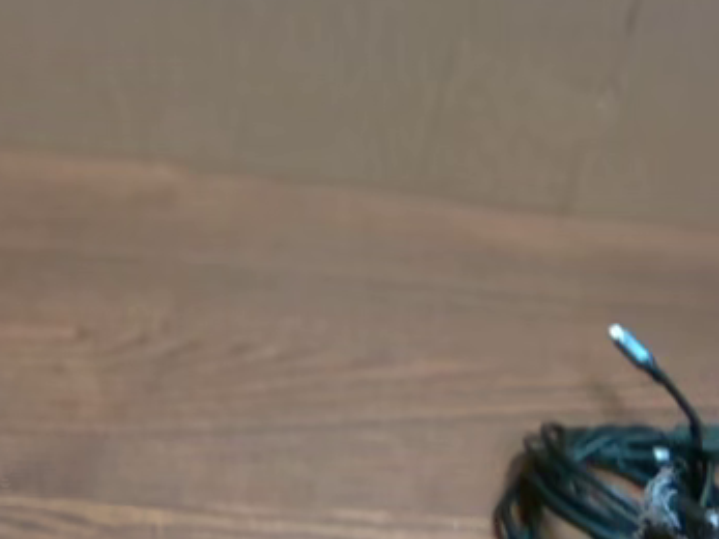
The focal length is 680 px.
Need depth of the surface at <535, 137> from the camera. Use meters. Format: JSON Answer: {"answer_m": 0.634}
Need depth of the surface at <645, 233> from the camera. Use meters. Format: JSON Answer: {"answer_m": 0.658}
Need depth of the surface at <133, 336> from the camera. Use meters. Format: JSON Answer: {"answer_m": 0.385}
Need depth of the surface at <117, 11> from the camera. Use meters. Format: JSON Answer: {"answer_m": 0.540}
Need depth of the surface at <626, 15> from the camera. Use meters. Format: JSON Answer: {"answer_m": 0.588}
